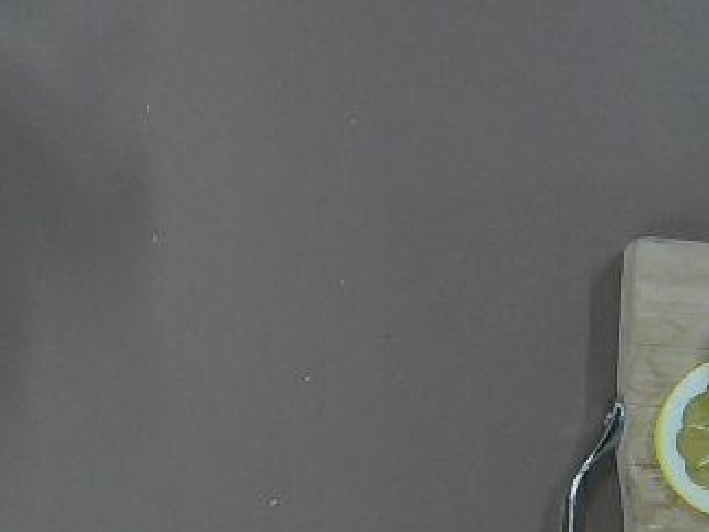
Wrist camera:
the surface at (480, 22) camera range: 40.0 centimetres
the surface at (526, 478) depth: 36.7 centimetres
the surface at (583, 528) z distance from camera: 36.3 centimetres
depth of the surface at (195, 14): 39.5 centimetres
